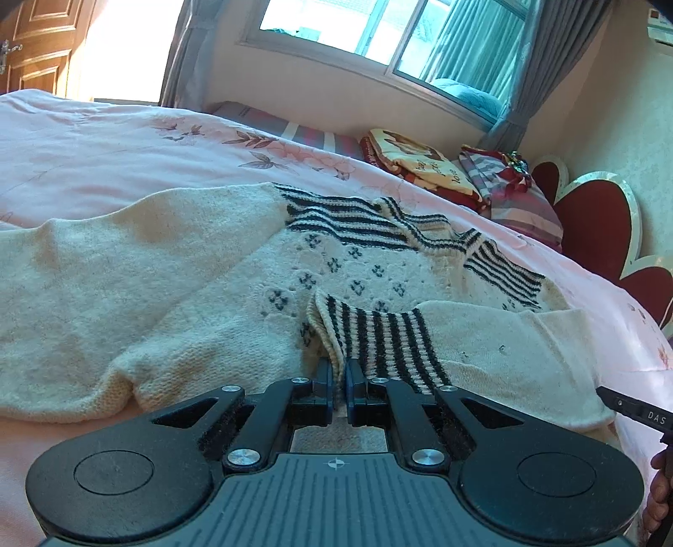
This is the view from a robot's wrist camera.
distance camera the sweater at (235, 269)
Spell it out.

eighteen centimetres

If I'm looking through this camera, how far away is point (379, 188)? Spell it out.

thirty-seven centimetres

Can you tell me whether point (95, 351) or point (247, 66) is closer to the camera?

point (95, 351)

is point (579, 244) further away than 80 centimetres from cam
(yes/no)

yes

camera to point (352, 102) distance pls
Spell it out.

one hundred fifty-three centimetres

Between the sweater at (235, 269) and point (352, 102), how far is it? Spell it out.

one hundred seventy-one centimetres

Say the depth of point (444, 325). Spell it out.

twenty-one centimetres

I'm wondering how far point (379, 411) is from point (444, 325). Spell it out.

thirteen centimetres

